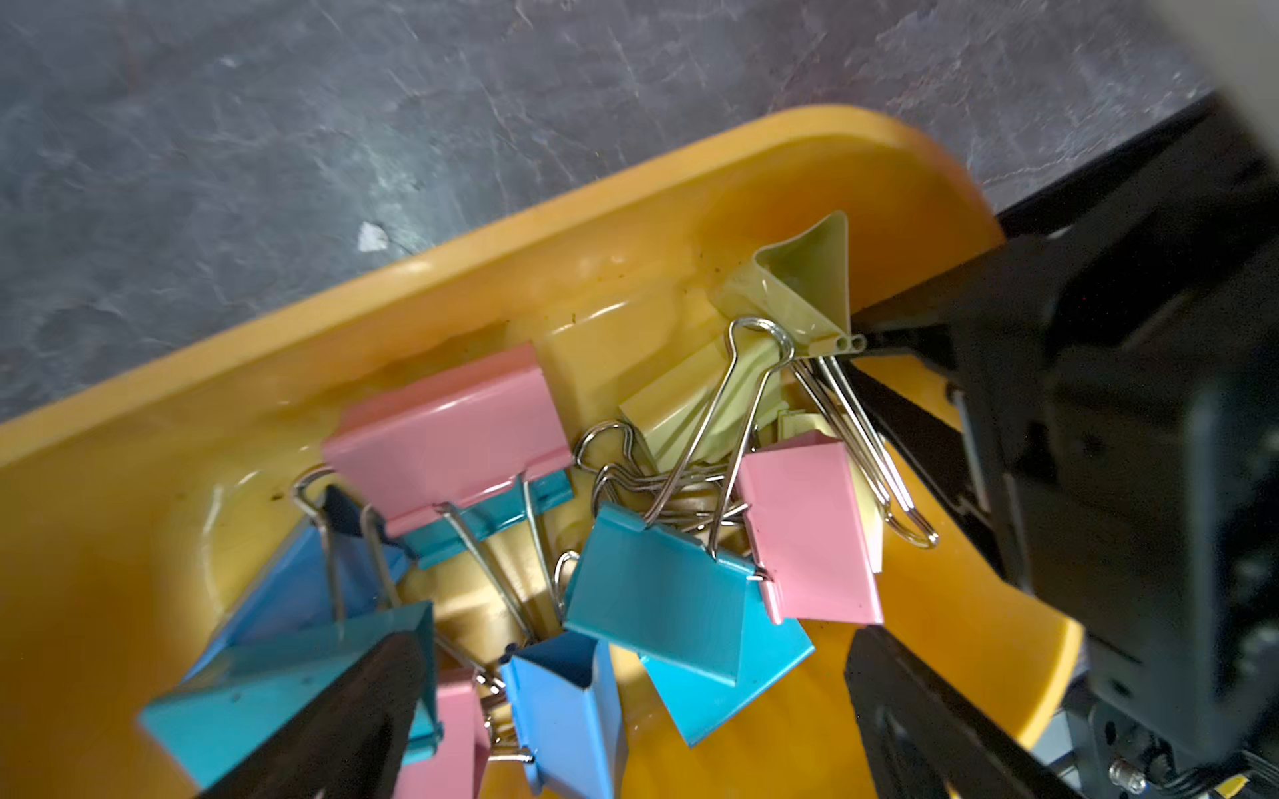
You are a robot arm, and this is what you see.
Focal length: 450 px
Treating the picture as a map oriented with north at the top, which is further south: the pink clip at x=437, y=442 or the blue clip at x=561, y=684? The blue clip.
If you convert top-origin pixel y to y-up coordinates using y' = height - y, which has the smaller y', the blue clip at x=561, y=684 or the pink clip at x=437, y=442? The blue clip.
